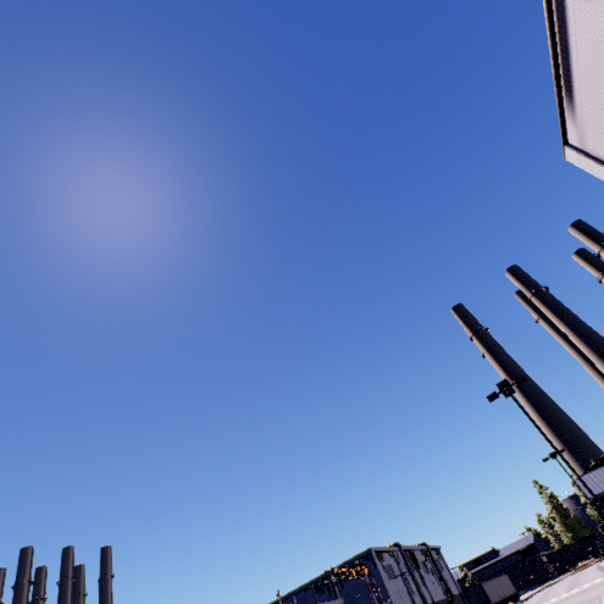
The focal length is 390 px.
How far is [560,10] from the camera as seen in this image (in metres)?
13.6

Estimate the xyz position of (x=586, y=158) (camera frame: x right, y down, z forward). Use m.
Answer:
(12.50, -6.26, 17.46)

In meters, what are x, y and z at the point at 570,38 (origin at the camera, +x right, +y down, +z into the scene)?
(9.38, -9.15, 14.01)

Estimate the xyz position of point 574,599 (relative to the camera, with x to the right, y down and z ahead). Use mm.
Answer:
(19059, 20961, 26764)

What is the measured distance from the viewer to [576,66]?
14644 mm

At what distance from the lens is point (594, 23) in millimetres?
12740

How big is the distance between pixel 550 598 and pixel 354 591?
45323 mm

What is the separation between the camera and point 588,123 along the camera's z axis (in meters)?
16.2

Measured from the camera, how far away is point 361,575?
40.9m

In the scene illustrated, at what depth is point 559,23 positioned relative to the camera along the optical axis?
551 inches

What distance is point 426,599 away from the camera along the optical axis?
2943 inches

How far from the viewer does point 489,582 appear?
53948mm

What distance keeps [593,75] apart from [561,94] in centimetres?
218

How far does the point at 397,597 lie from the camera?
2786 inches
